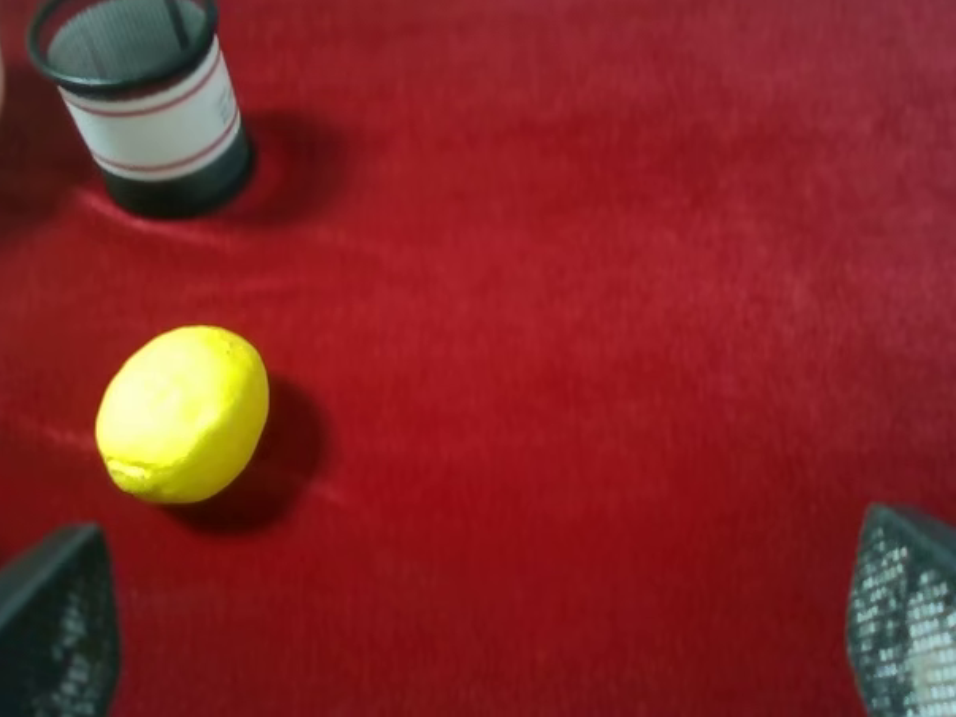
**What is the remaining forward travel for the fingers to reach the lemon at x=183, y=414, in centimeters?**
24.0cm

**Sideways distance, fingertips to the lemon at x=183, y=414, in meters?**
Left by 0.107m

